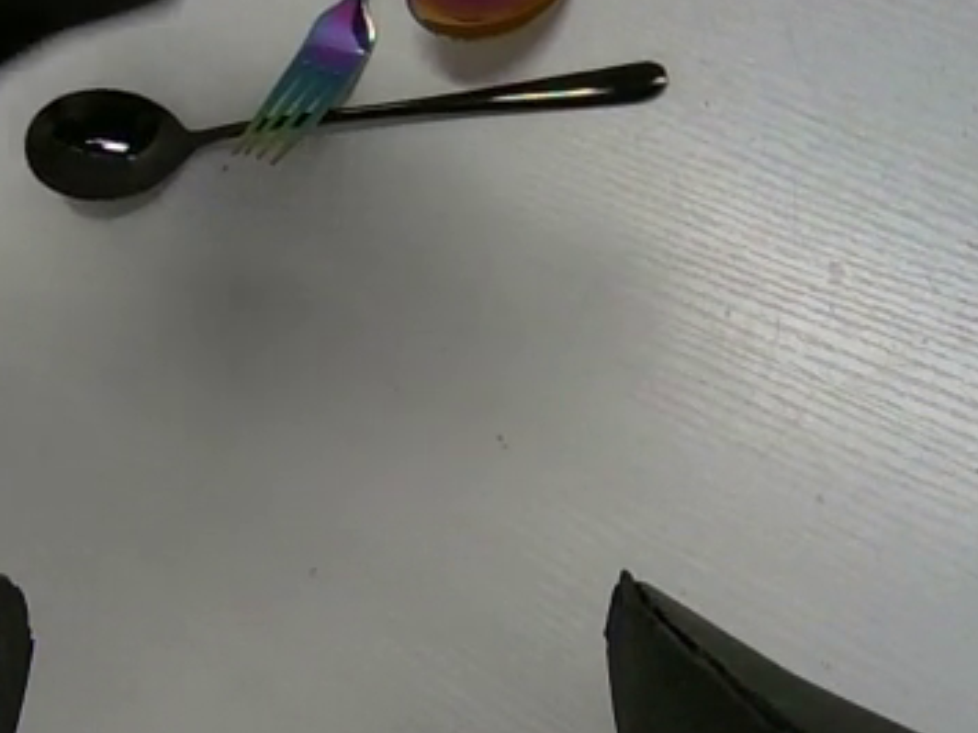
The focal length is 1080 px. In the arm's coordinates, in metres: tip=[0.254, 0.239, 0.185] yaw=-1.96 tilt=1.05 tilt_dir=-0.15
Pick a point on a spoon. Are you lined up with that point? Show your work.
Spoon: at (100, 144)
Spot straight below the gripper: (574, 607)
Error right in the image ≈ -0.150 m
Error up in the image ≈ 0.152 m
Image right, in the arm's axes = (cos(yaw), sin(yaw)) = (cos(-1.96), sin(-1.96)) = (-0.379, -0.925)
Image up, in the arm's axes = (-sin(yaw), cos(yaw)) = (0.925, -0.379)
Move = error right × image right + error up × image up = -0.150 × (-0.379, -0.925) + 0.152 × (0.925, -0.379) = (0.197, 0.081) m
Target = tip + move = (0.254, 0.239) + (0.197, 0.081) = (0.451, 0.320) m
Distance to move = √(0.197² + 0.081²) = 0.213 m
Lined up (within 0.02 m)? 0.213 ≥ 0.02, so no
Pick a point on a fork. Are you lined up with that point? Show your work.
Fork: at (315, 84)
Spot straight below the gripper: (574, 607)
Error right in the image ≈ -0.078 m
Error up in the image ≈ 0.167 m
Image right, in the arm's axes = (cos(yaw), sin(yaw)) = (cos(-1.96), sin(-1.96)) = (-0.379, -0.925)
Image up, in the arm's axes = (-sin(yaw), cos(yaw)) = (0.925, -0.379)
Move = error right × image right + error up × image up = -0.078 × (-0.379, -0.925) + 0.167 × (0.925, -0.379) = (0.184, 0.009) m
Target = tip + move = (0.254, 0.239) + (0.184, 0.009) = (0.438, 0.248) m
Distance to move = √(0.184² + 0.009²) = 0.184 m
Lined up (within 0.02 m)? 0.184 ≥ 0.02, so no
